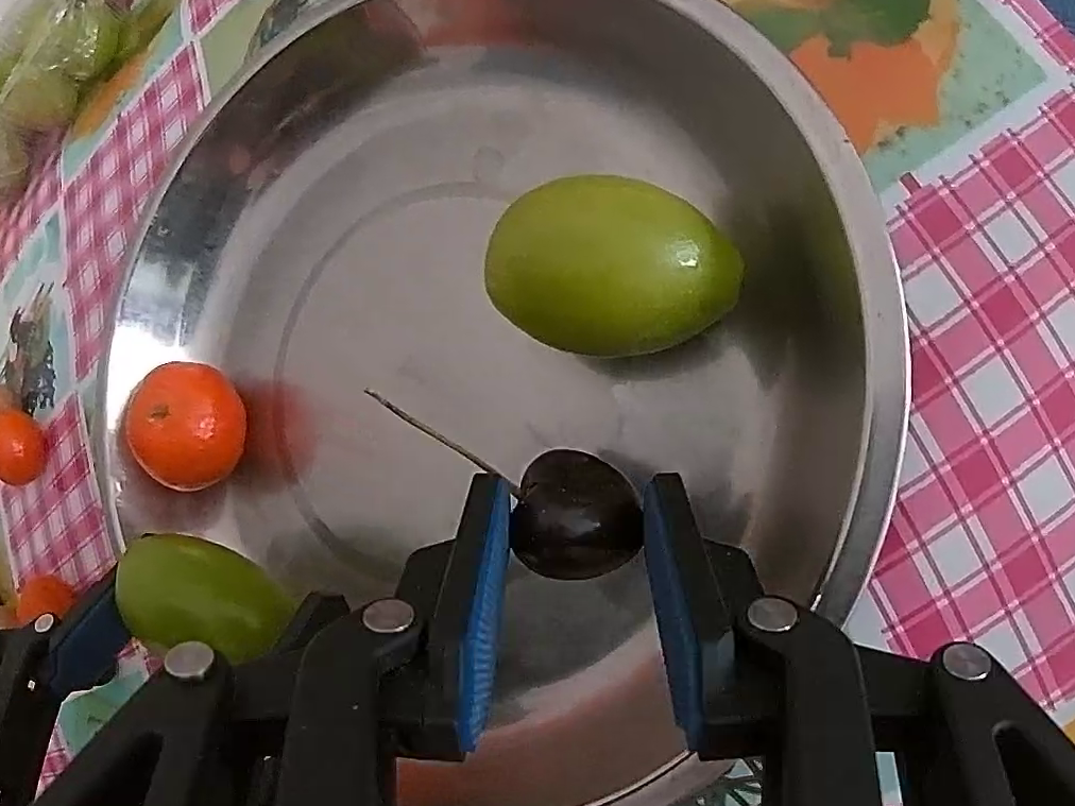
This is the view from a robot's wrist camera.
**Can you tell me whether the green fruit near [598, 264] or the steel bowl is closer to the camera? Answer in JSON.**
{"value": "green fruit"}

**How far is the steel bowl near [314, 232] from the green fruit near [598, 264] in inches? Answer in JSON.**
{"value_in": 5}

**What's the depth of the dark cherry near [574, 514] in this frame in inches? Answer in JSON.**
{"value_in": 5}

